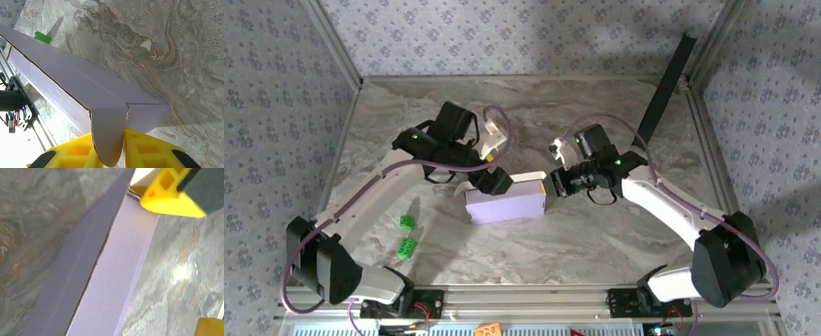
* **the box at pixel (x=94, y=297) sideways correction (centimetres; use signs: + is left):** -0.6
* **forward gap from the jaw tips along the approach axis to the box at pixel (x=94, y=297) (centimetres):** 4.7
